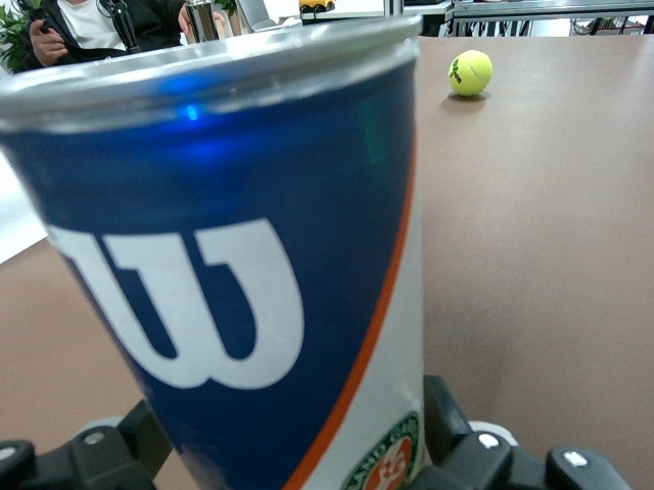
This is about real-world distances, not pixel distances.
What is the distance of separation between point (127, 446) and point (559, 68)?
893mm

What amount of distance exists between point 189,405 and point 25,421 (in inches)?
9.58

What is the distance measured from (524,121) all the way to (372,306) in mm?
571

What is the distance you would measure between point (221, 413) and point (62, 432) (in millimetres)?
222

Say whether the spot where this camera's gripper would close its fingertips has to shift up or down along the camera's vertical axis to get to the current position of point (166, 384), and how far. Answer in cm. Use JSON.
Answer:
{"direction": "up", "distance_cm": 3.2}

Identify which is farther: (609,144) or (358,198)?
(609,144)

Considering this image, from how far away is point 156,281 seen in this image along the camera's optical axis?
0.071m

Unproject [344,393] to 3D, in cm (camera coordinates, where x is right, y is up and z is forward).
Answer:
(0.4, -3.7, 10.2)

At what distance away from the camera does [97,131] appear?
57 mm

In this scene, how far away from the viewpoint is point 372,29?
0.068 metres

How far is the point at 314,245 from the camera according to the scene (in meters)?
0.074

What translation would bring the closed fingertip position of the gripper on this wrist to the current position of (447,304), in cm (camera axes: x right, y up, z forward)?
(9.9, 2.0, 13.6)

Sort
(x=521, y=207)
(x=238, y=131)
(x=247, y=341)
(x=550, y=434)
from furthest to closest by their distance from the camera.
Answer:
(x=521, y=207) → (x=550, y=434) → (x=247, y=341) → (x=238, y=131)

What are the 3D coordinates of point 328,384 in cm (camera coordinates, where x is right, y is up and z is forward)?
(0.0, -3.4, 9.8)

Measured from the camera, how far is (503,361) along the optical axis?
0.255 meters

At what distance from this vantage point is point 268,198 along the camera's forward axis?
67 mm

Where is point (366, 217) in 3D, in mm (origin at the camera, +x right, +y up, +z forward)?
(7, 6, 77)

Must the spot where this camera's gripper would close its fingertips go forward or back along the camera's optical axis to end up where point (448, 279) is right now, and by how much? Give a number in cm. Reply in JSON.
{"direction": "forward", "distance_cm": 15.7}

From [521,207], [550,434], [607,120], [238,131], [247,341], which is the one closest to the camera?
[238,131]

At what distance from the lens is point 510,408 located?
0.230 meters

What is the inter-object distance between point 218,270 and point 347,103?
1.44 inches

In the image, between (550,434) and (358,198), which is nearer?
(358,198)

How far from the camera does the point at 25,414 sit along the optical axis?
26.2 cm

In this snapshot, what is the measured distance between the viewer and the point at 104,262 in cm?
7.2

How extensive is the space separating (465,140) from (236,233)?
52.5 cm

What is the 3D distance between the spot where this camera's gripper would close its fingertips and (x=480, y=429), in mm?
99

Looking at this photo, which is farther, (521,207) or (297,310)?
(521,207)
